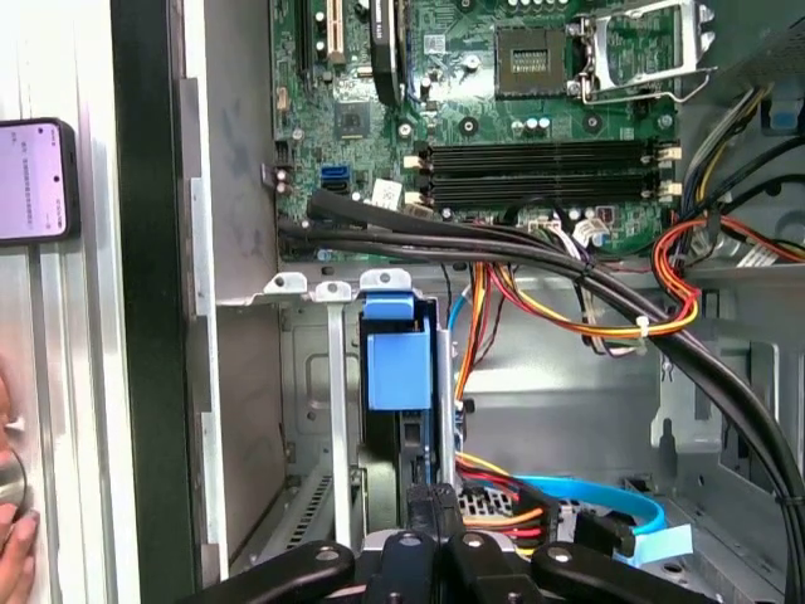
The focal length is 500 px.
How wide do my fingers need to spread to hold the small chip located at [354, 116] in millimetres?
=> Around 21 millimetres
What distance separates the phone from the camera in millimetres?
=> Around 320 millimetres
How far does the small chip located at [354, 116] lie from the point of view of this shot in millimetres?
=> Around 305 millimetres
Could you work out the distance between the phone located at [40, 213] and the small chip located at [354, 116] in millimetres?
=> Around 213 millimetres
